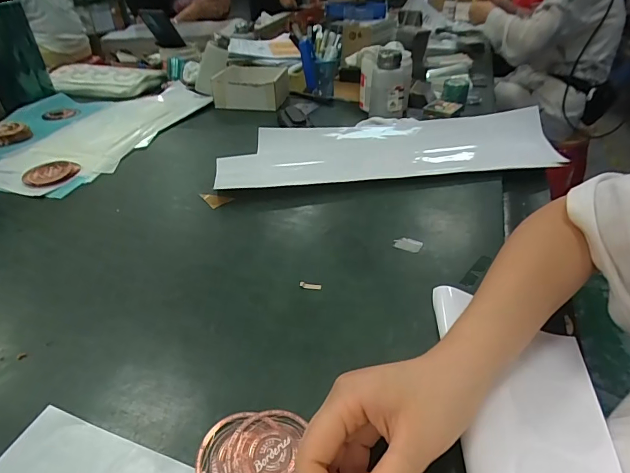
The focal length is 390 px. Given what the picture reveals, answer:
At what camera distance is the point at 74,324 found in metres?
0.36

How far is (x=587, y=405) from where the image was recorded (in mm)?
285

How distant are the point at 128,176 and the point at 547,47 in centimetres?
134.0

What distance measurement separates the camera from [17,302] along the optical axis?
37.8cm

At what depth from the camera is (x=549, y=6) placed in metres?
1.20

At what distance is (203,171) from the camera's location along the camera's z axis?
0.59 meters

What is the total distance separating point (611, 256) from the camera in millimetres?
303

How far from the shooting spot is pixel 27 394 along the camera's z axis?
0.997ft

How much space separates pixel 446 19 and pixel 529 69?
467 mm

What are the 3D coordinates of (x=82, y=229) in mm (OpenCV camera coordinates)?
(-281, -9, 475)

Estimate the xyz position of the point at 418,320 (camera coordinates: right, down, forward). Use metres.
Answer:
(0.093, 0.076, 0.354)

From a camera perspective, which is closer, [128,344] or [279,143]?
[128,344]

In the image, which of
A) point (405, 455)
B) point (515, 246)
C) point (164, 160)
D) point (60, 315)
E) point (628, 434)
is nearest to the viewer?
point (405, 455)

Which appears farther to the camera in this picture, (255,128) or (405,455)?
(255,128)

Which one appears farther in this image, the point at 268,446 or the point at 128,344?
the point at 128,344

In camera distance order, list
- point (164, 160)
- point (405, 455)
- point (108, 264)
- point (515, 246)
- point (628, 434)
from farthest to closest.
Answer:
point (164, 160), point (108, 264), point (515, 246), point (628, 434), point (405, 455)

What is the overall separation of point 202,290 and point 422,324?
211 mm

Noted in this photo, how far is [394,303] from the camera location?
373mm

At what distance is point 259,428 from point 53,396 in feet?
0.54

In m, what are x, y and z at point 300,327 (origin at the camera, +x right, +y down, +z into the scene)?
(-0.013, 0.082, 0.355)

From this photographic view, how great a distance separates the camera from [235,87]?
2.555 feet

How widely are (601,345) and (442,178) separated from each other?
108.0cm

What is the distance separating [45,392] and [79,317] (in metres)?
0.08
